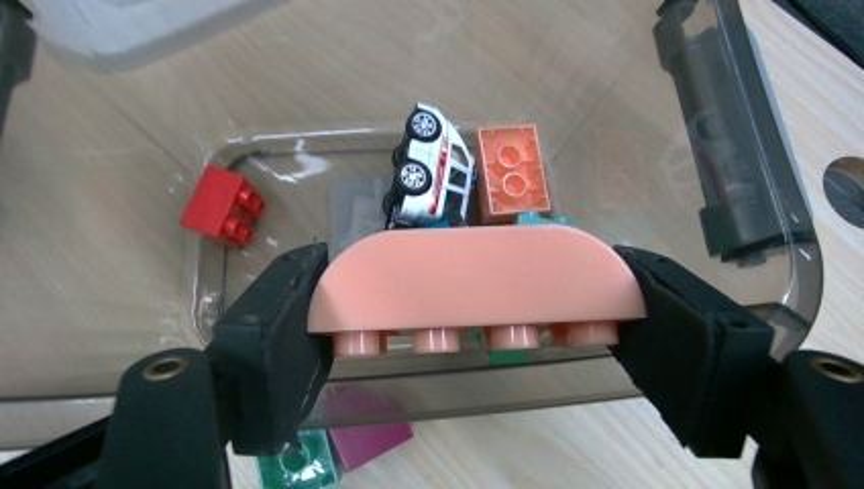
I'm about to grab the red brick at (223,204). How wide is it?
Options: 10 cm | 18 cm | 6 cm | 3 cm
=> 3 cm
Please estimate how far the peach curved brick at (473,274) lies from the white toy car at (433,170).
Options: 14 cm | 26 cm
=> 14 cm
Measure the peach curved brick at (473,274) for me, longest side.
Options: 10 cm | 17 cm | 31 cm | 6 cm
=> 6 cm
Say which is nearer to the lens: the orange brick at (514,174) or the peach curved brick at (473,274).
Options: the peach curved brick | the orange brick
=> the peach curved brick
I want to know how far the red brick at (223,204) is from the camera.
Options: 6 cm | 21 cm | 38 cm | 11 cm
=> 21 cm
